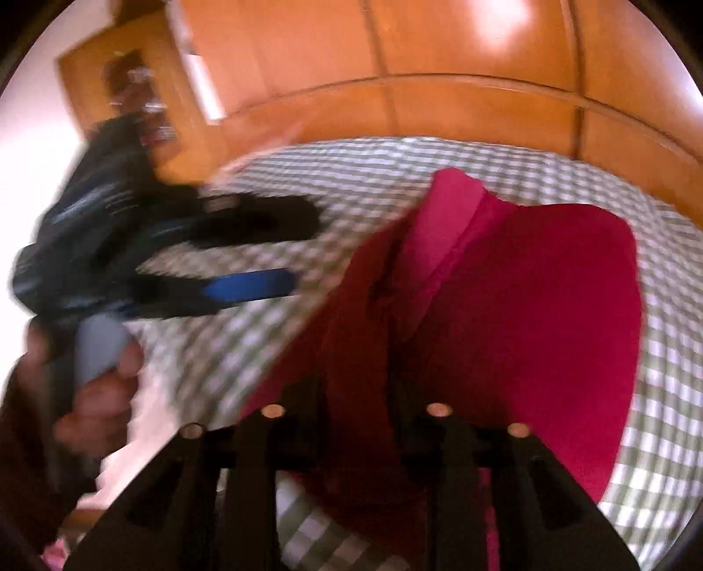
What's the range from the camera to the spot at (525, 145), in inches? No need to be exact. Approx. 14 inches.
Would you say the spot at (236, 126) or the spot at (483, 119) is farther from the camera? The spot at (236, 126).
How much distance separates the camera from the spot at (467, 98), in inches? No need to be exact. Approx. 14 inches.
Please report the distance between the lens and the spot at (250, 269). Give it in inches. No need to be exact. Approx. 12 inches.
